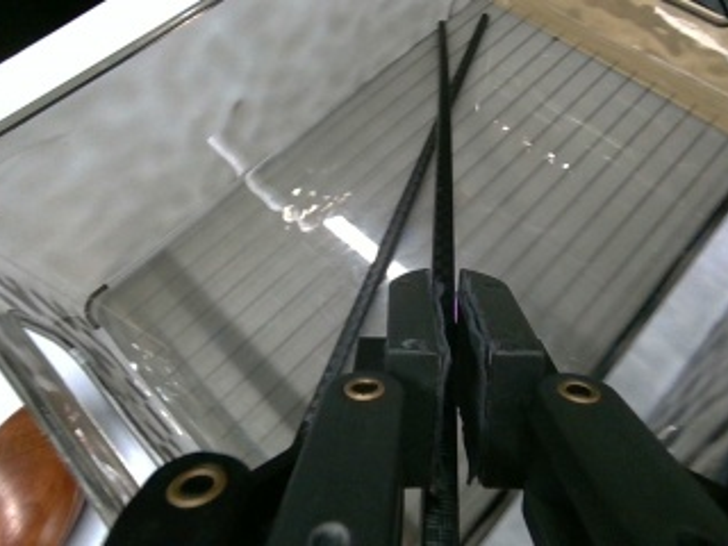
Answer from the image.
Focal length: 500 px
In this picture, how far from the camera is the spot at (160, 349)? 19.0 cm
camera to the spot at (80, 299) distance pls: 19.4 cm
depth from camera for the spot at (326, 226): 20.4 cm
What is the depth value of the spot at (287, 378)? 17.8 cm
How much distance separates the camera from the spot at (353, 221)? 20.3 cm
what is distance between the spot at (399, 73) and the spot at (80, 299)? 16.8 cm
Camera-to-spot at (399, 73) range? 23.5 cm
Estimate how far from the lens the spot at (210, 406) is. 17.8 cm
